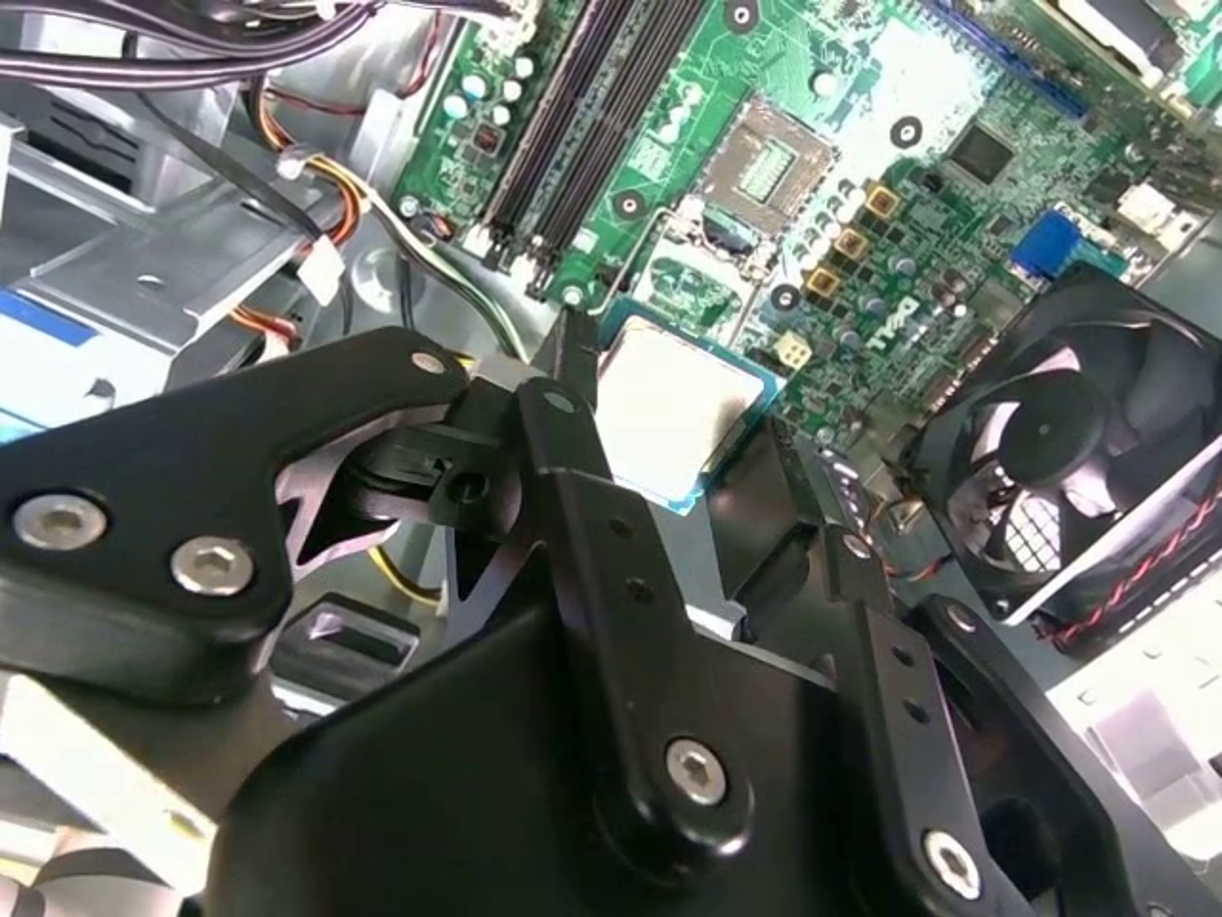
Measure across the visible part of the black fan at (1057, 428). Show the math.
Real size ≈ 9.3 cm
Edge pixels: (942, 526), (1183, 321)
Apparent size = √((1183 − 942)² + (526 − 321)²) = 316 px
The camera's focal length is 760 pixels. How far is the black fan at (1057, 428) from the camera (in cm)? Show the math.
Depth = focal length × real size ÷ apparent size = 760 × 9.3 ÷ 316 = 22.4 cm
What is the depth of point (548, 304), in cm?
32.3
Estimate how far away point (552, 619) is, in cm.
8.1
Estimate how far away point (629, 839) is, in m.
0.060
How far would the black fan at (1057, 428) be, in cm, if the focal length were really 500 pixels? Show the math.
Depth = focal length × real size ÷ apparent size = 500 × 9.3 ÷ 316 = 14.7 cm
